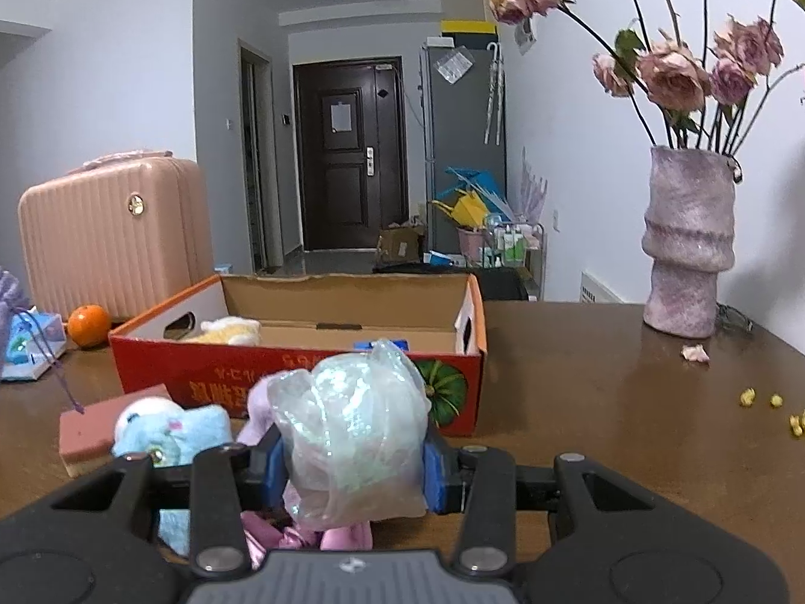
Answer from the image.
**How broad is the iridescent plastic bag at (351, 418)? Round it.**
4 cm.

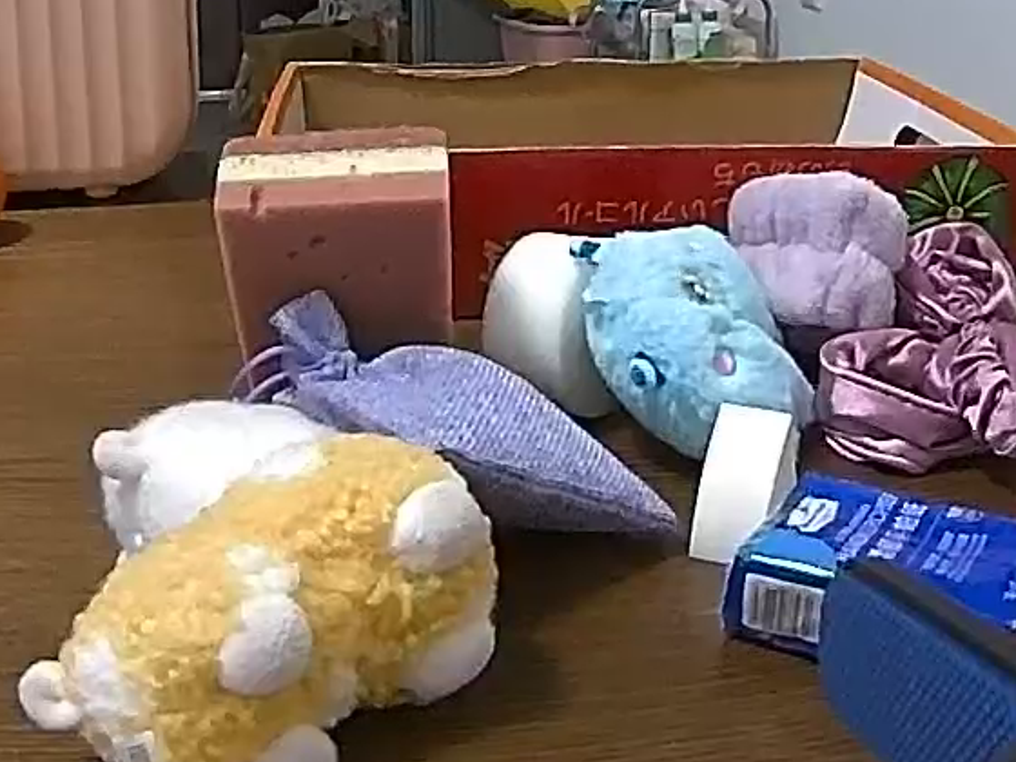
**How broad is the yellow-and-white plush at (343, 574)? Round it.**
5 cm.

